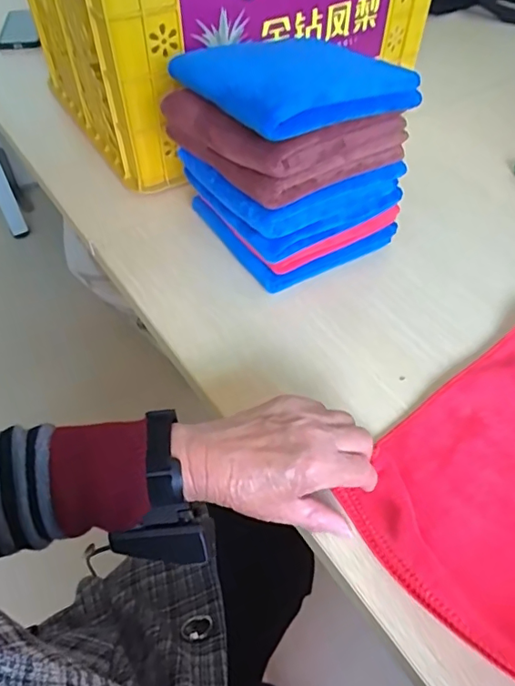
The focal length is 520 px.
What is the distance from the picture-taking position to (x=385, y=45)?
2.453ft

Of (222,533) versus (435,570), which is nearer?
(435,570)

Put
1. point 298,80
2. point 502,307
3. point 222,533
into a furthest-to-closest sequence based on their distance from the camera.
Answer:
1. point 222,533
2. point 502,307
3. point 298,80

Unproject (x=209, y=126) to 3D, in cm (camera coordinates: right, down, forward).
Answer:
(-4.5, -20.3, 48.5)

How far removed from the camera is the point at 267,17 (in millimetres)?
609

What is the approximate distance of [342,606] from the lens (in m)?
1.135

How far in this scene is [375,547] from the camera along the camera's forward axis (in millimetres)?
364

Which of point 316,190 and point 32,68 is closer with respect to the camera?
point 316,190

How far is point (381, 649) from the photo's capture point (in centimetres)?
105.0

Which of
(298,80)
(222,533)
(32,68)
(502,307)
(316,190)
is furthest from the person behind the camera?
(32,68)

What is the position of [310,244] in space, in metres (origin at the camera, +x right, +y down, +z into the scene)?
(0.054, -0.099, 0.520)

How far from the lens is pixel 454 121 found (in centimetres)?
75.6

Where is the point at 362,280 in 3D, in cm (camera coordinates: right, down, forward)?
(11.4, -6.8, 56.1)

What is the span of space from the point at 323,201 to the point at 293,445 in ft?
0.829

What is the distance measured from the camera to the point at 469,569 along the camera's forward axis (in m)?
0.349

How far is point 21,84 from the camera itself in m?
1.153

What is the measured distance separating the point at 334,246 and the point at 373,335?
107 mm

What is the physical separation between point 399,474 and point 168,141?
485 mm

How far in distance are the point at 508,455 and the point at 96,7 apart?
58.6 cm

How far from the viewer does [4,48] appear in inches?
41.98

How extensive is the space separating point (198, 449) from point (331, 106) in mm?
296

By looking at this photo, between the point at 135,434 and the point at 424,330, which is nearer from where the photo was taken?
the point at 135,434

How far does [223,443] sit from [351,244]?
0.989 feet
